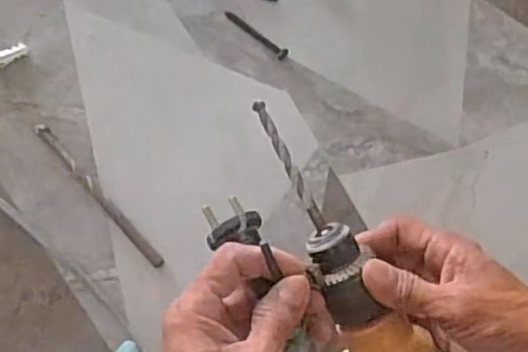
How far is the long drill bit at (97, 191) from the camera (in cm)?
49.4
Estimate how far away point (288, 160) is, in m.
0.374
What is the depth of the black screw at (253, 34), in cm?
50.0
